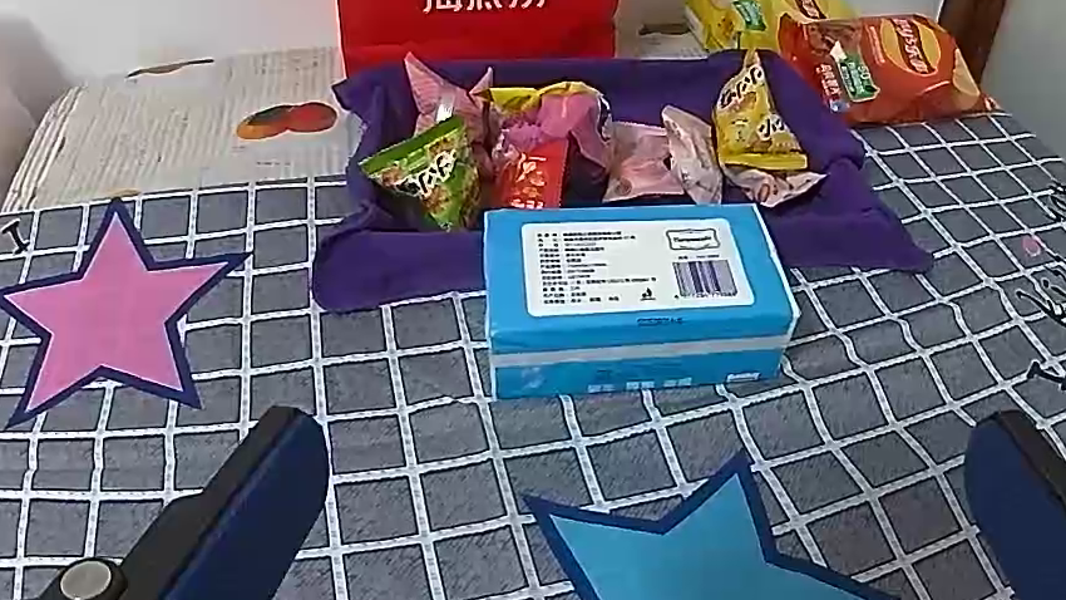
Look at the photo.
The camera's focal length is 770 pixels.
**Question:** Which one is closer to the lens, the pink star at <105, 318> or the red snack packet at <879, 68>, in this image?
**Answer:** the pink star

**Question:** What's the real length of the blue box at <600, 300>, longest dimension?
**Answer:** 15.4 centimetres

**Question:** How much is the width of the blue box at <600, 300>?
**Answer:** 10.0 centimetres

